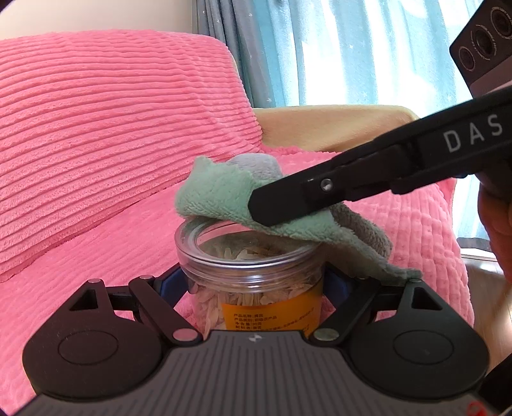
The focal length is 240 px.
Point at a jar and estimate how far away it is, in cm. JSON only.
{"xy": [251, 280], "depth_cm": 10.2}
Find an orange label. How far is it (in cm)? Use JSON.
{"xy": [299, 312], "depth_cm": 11.2}
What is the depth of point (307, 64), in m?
0.911
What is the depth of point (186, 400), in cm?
4.0
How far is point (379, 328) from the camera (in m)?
0.062
